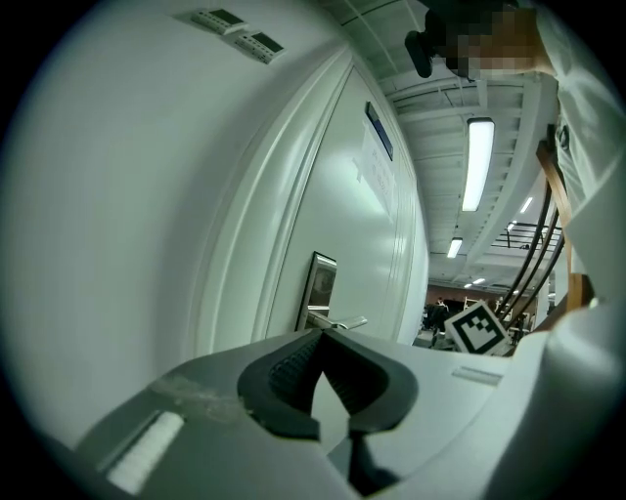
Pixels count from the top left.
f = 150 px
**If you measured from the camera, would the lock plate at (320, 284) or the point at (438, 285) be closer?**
the lock plate at (320, 284)

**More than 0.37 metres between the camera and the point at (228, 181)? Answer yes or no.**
no

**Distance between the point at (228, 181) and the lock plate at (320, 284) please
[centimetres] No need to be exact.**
approximately 23 centimetres

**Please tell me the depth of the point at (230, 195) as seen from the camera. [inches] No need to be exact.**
approximately 6 inches

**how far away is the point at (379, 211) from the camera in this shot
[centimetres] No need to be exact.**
approximately 49 centimetres

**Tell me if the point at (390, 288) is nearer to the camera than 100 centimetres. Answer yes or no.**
yes

